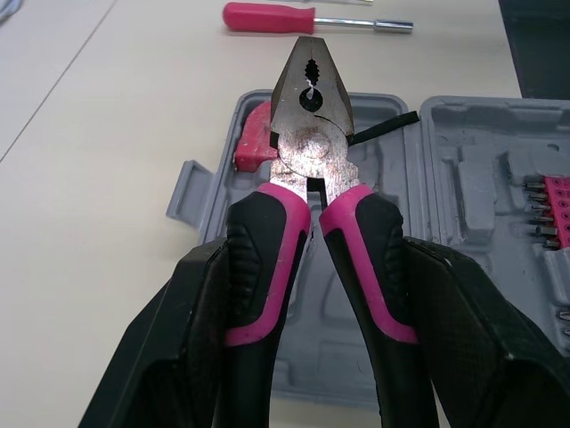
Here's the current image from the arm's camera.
Question: dist the pliers at column 310, row 115 to the spot at column 360, row 214?
Options: 1.5 inches | 2.2 inches
Answer: 1.5 inches

Question: What is the distance between the spot at column 466, row 241 and the spot at column 386, row 31, measured point to point?
Options: 4.3 inches | 8.8 inches | 18.0 inches
Answer: 8.8 inches

Question: Find the depth of the pliers at column 310, row 115.
Options: 2.5 inches | 4.4 inches
Answer: 4.4 inches

